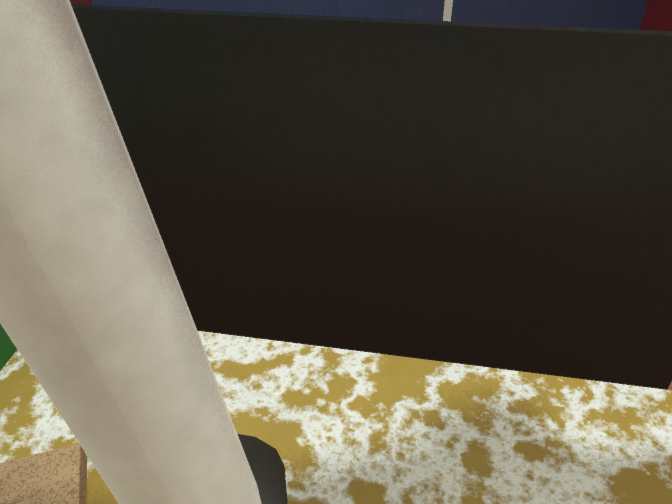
Query: Could you estimate how far the point at [55, 474] is from the camera?
a) 279 mm b) 590 mm
Result: b
Query: Does the point at [471, 354] appear deeper in the image than the point at [106, 123]?
a) No b) Yes
Result: b
Query: Quick one: depth of the point at [638, 246]?
a) 248 mm b) 479 mm c) 923 mm d) 1781 mm
Result: c
Query: Given 100 mm, is the point at [17, 57] nearer the camera than that?
a) Yes b) No
Result: b
Query: Who's farther from the camera here, the point at [62, 346] or the point at [520, 286]?
a) the point at [62, 346] b) the point at [520, 286]
Result: b
Query: How far apart are the point at [520, 286] and the point at [17, 57] in real space, point to point?
a) 222 mm b) 920 mm c) 452 mm d) 109 mm
Result: b
Query: Say how far the point at [62, 346] is from the point at [55, 474].
a) 414 mm b) 658 mm
Result: a
